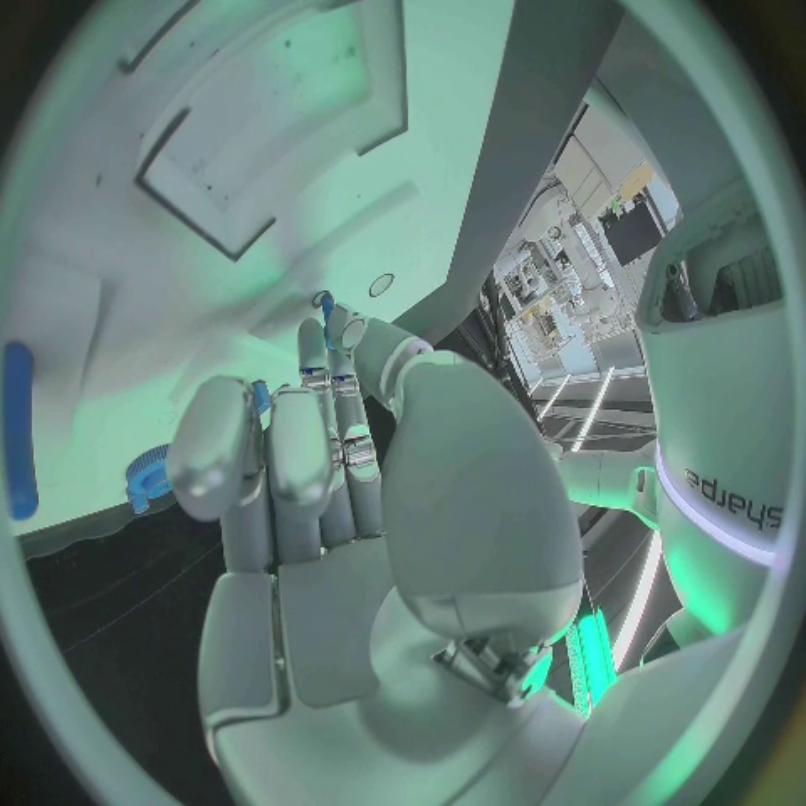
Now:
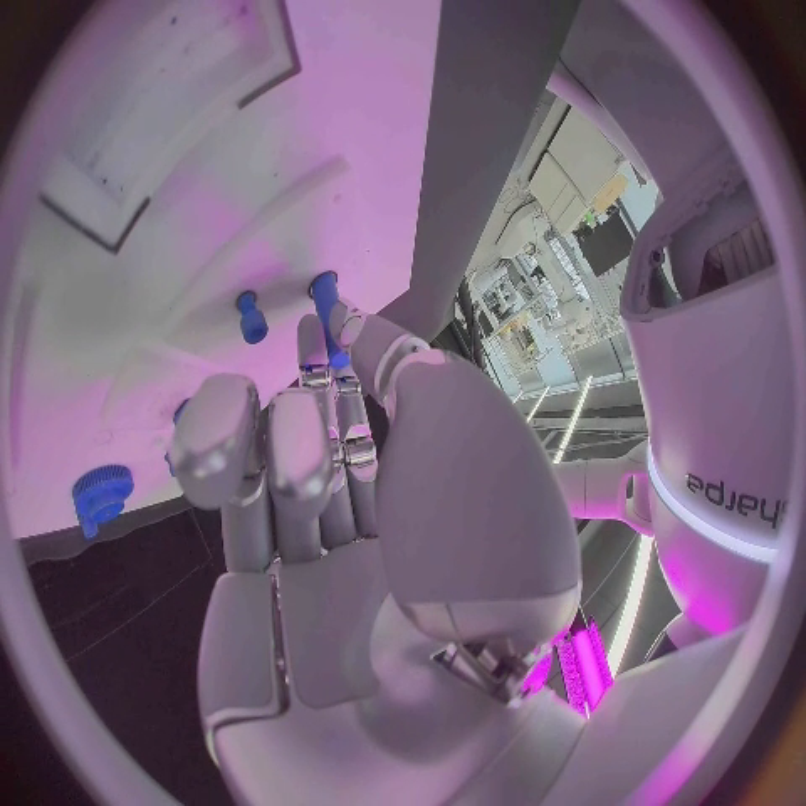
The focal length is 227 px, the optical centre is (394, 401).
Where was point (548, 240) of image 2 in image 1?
[573, 225]
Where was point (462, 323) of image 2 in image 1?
[485, 307]
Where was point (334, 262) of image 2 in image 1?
[395, 265]
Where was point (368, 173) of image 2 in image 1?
[430, 194]
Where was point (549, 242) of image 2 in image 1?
[575, 227]
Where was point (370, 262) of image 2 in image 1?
[420, 264]
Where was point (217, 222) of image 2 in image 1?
[310, 235]
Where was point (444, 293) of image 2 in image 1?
[474, 285]
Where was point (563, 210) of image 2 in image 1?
[588, 196]
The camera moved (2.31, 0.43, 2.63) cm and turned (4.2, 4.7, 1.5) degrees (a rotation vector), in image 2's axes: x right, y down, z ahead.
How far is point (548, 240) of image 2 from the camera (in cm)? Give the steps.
Match in image 1: (573, 225)
Lens distortion: too large to triangulate
Estimated depth ≈ 209.3 cm
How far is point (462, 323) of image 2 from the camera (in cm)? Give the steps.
Match in image 1: (485, 307)
Lens distortion: too large to triangulate
Estimated depth ≈ 65.0 cm
